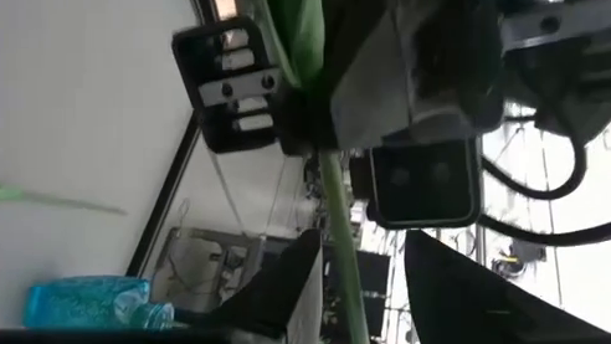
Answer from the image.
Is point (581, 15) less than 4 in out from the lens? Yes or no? No
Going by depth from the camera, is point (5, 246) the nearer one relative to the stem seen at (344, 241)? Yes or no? No
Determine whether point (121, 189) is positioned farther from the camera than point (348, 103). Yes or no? Yes
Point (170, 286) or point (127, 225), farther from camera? Point (170, 286)
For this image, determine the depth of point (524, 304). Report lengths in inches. 2.5 in
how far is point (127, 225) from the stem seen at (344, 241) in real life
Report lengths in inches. 20.1 in
